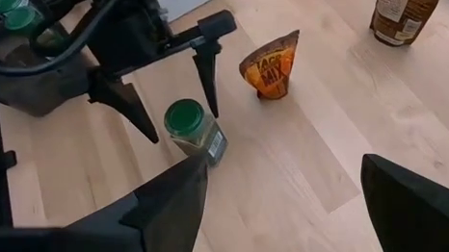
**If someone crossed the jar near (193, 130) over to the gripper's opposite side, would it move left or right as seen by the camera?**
right

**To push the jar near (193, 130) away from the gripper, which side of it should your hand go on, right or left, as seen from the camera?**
right

